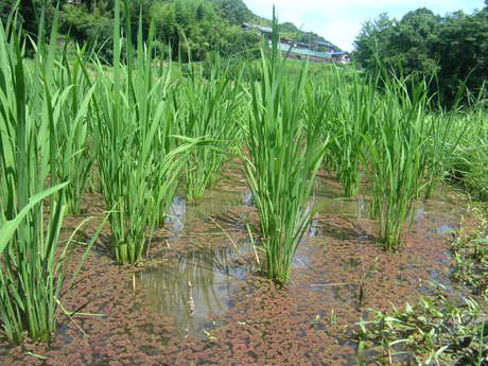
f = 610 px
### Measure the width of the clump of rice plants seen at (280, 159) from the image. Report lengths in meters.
0.21

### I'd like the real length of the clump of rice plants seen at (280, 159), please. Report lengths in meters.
0.72

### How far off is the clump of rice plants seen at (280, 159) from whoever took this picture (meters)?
1.62

